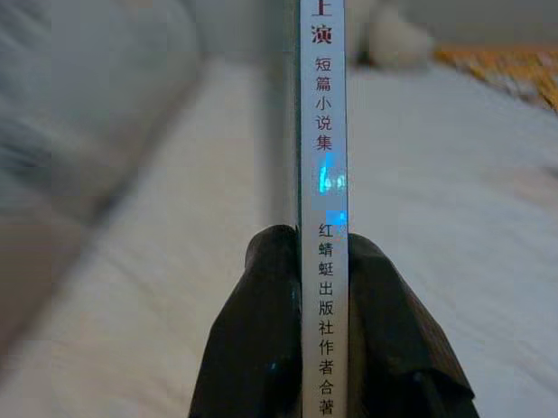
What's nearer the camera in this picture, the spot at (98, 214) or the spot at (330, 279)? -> spot at (330, 279)
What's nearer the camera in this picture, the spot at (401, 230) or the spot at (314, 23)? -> spot at (314, 23)
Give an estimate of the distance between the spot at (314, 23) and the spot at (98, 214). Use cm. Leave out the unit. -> 45.2
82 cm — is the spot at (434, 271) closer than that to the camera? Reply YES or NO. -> YES.
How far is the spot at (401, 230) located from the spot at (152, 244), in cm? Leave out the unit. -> 28.2
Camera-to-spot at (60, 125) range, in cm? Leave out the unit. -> 39.1
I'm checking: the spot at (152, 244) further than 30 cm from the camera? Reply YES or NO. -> YES.
